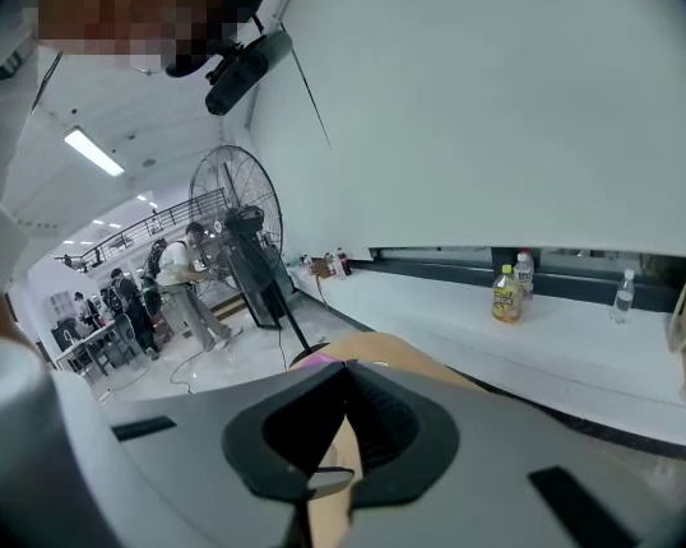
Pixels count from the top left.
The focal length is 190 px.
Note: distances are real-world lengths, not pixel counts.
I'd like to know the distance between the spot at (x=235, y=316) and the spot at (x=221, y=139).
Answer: 3.09 metres.
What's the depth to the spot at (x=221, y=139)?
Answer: 2.67 metres.
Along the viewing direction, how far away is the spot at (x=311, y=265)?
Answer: 1.89 metres.
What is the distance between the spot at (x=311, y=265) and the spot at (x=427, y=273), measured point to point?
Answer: 1.14 metres.
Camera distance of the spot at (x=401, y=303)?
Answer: 0.96 metres.
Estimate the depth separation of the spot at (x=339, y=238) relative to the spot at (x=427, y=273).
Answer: 0.44 metres.
